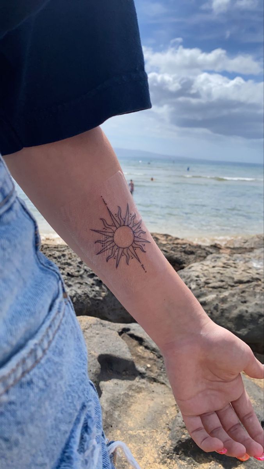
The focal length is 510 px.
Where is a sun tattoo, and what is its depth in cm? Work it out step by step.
Position in the image: (122, 237)
Edges: (103, 199), (127, 265)
Apparent size = sqrt((127 - 103)^2 + (265 - 199)^2) = 70 px
Actual size: about 7.0 cm
Depth = focal length * actual size / apparent size = 510 * 7.0 / 70 = 51.0 cm
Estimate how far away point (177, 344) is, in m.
0.536
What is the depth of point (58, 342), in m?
0.366
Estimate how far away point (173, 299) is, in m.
0.521
